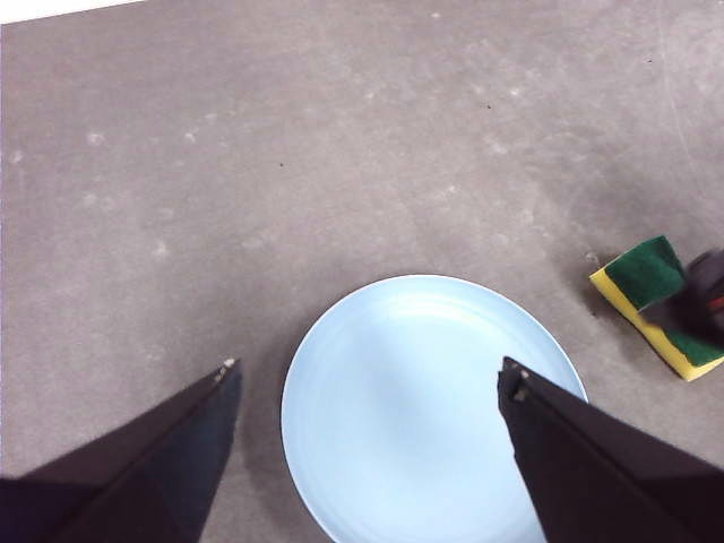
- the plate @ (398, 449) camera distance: 341 millimetres
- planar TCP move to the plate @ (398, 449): 19 millimetres to the right, 158 millimetres down
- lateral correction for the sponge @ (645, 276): right
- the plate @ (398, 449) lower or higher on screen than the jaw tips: lower
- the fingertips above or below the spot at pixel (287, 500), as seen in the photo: above
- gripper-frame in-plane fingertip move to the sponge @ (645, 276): 211 millimetres to the right, 70 millimetres down
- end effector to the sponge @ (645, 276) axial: 256 millimetres
